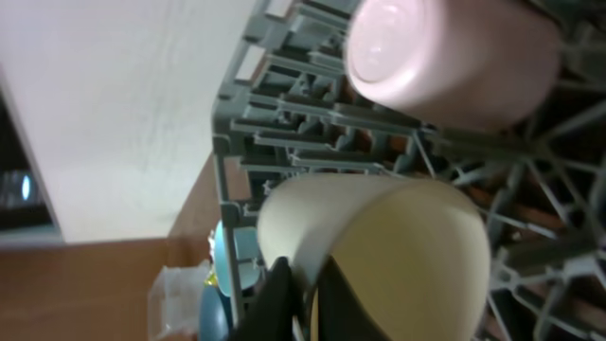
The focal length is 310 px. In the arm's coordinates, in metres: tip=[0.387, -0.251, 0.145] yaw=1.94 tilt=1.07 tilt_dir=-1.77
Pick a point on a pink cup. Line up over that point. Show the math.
Pink cup: pixel (453, 60)
Going straight down, the gripper lands at: (521, 239)
Gap right in the image ≈ 0.015 m (measured in the arm's xy plane; from this camera angle, the point appears left of the landing spot)
Gap up in the image ≈ 0.079 m
Image right, in the arm's axes = (cos(yaw), sin(yaw)) = (cos(1.94), sin(1.94)) = (-0.361, 0.933)
Image up, in the arm's axes = (-sin(yaw), cos(yaw)) = (-0.933, -0.361)
Move = gap right * image right + gap up * image up = 0.015 * (-0.361, 0.933) + 0.079 * (-0.933, -0.361) = (-0.079, -0.015) m
Goal = tip + move = (0.387, -0.251) + (-0.079, -0.015) = (0.308, -0.266) m
Length of the move = sqrt((-0.079)^2 + (-0.015)^2) = 0.080 m
Lined up before the move (within 0.02 m)? 0.080 >= 0.02, so no
